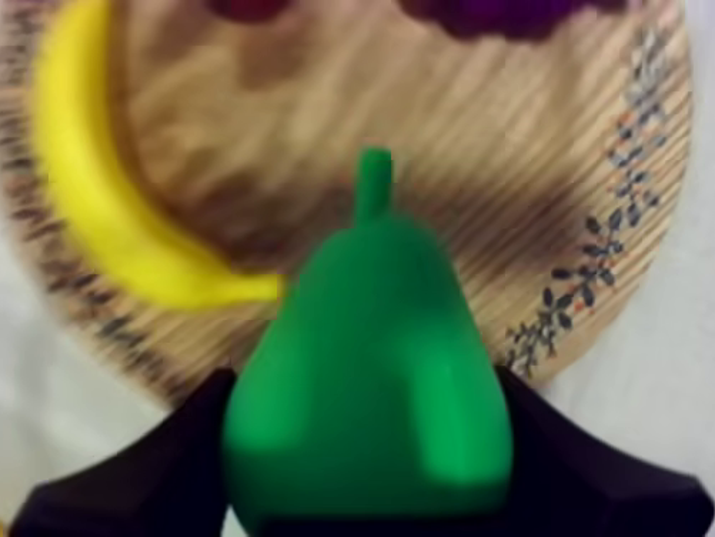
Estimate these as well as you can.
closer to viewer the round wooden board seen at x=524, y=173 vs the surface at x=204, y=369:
round wooden board seen at x=524, y=173
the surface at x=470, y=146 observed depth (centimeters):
21.8
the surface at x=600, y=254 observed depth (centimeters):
21.4
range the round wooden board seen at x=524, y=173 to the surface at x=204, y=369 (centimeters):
16.9
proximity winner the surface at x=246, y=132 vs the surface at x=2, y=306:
surface at x=246, y=132
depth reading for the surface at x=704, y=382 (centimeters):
23.2
